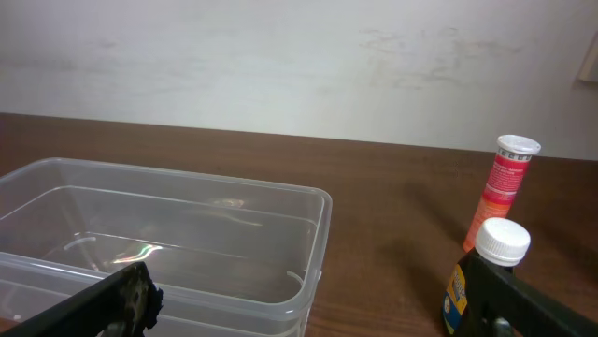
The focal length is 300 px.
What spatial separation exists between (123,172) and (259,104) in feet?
1.160

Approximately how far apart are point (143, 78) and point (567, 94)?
80.1 cm

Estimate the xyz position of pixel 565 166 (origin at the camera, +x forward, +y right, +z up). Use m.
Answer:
(0.525, 0.472, 0.002)

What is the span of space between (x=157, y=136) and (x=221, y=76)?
0.611 ft

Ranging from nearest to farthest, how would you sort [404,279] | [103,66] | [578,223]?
[404,279]
[578,223]
[103,66]

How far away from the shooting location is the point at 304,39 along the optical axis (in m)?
0.552

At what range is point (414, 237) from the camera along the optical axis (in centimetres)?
36.7

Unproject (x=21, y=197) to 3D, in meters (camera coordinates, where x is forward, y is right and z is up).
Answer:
(0.301, -0.275, -0.030)

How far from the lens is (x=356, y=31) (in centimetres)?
52.9

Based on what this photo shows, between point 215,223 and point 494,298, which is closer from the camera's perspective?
point 494,298

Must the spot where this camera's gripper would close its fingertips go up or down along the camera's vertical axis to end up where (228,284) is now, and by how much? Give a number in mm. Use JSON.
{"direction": "down", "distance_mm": 83}

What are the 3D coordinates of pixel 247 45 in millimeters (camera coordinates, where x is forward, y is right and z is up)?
(576, -94, 232)

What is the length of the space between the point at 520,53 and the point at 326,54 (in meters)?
0.320

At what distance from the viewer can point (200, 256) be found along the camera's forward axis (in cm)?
34.0

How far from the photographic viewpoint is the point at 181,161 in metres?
0.539

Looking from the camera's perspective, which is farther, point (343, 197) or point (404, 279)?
point (343, 197)

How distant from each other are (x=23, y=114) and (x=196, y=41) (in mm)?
534

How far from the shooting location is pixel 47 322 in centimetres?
5.8

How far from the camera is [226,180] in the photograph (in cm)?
29.5

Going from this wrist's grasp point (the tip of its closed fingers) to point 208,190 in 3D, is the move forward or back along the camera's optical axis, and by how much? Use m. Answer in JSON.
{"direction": "forward", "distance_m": 0.208}

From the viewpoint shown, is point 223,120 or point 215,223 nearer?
point 215,223

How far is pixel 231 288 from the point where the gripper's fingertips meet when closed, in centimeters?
23.1

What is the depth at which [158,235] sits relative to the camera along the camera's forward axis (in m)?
0.348

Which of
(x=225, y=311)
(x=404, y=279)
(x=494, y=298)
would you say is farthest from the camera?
(x=404, y=279)

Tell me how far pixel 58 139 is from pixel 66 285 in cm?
54.9

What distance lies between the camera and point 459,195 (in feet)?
1.465

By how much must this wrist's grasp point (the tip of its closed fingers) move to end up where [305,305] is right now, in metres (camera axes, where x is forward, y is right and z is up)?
(0.083, 0.005, -0.047)
